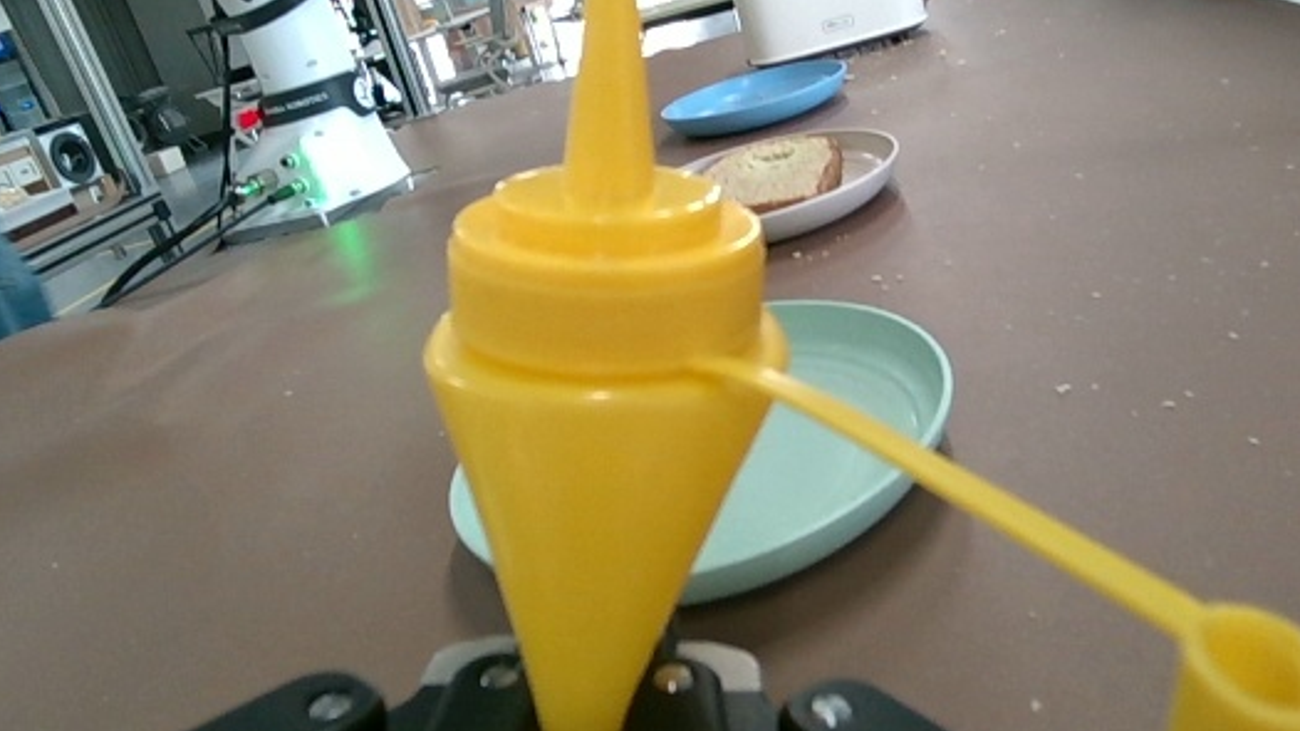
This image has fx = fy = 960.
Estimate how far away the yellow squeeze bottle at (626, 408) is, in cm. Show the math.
True size ≈ 3.7 cm
Endpoints: (432, 339), (744, 451)
Size in the image = sqrt((744 - 432)^2 + (451 - 339)^2) = 331 px
Distance = focal length * true size / size in the image = 960 * 3.7 / 331 = 10.7 cm
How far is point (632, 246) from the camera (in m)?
0.103
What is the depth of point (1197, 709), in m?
0.079
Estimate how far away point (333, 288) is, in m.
0.804
